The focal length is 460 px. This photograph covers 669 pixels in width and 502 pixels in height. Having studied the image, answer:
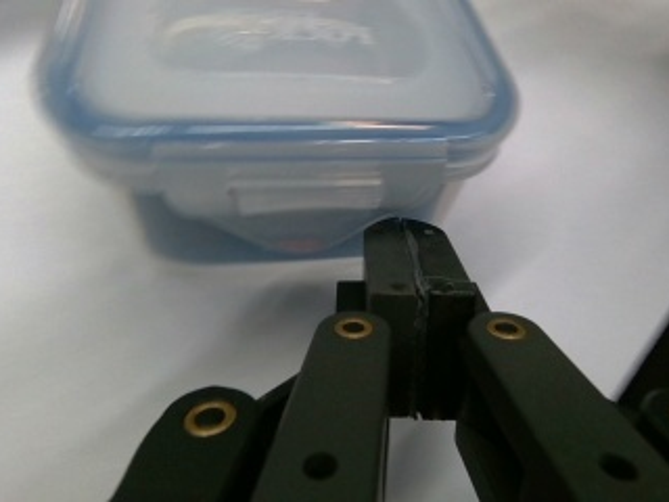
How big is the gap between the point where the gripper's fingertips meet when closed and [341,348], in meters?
0.046

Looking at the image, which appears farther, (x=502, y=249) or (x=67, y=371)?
(x=502, y=249)

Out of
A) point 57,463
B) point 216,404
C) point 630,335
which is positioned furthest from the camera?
point 630,335

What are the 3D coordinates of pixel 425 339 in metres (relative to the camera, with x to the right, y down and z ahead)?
(0.016, 0.015, 0.078)

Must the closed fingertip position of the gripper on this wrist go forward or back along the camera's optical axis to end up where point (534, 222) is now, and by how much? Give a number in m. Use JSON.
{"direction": "forward", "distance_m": 0.031}

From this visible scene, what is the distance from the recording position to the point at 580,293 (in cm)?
12.9

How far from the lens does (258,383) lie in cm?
10.6

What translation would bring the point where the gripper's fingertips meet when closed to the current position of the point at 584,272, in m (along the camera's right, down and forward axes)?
(0.060, 0.005, 0.022)

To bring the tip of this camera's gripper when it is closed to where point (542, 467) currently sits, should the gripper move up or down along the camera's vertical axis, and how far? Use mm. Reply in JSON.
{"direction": "down", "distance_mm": 22}

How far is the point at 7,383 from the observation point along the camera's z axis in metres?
0.101

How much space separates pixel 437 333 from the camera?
77mm

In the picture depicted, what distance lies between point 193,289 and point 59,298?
0.103 ft

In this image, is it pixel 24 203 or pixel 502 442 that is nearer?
pixel 502 442

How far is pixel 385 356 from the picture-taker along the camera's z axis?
6.6 cm

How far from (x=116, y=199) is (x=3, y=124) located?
4.8cm

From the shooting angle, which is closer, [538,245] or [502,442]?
[502,442]

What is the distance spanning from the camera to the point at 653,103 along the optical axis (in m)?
0.184

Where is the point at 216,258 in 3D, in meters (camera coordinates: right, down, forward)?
(-0.032, 0.002, 0.124)

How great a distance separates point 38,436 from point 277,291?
5.9 centimetres

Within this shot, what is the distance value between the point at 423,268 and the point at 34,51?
162 millimetres

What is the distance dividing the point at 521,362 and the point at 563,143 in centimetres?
13.0

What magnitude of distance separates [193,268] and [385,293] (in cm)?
6.4

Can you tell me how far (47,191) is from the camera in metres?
0.131

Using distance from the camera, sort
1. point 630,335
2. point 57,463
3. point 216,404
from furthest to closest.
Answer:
point 630,335
point 57,463
point 216,404

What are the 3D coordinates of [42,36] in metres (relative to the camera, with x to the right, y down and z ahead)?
(-0.104, -0.077, 0.167)

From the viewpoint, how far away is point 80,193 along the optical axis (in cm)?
13.2

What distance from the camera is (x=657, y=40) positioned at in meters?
0.213
